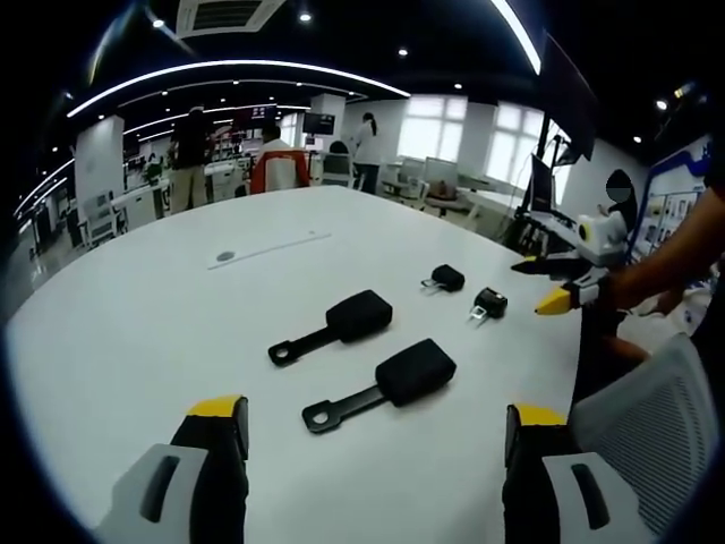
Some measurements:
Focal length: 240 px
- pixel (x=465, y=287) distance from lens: 43.4 cm.
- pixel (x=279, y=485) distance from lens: 13.3 cm.
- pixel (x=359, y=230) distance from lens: 61.9 cm.
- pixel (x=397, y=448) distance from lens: 17.8 cm.
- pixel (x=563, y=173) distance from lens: 285.5 cm.
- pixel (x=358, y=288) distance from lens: 38.2 cm.
